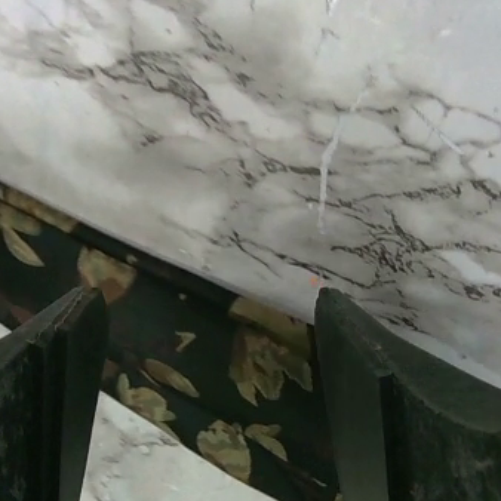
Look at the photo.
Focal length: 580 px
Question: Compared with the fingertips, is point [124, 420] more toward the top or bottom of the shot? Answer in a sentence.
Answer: Point [124, 420] is nearer the bottom of the shot than the fingertips.

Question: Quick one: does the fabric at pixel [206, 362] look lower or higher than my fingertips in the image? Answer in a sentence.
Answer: In the image, the fabric at pixel [206, 362] appears lower than the fingertips.

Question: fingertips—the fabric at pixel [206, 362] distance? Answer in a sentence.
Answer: The straight-line distance between the gripper tips and the fabric at pixel [206, 362] is 3.8 centimeters.

